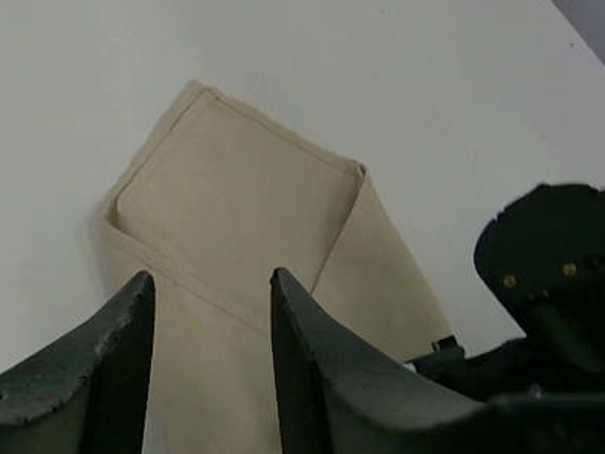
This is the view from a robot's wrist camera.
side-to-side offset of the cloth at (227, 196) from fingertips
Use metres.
0.013 metres to the right.
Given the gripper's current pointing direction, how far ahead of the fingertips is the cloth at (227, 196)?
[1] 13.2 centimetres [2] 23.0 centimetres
2
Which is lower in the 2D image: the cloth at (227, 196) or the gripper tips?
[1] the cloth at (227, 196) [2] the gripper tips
2
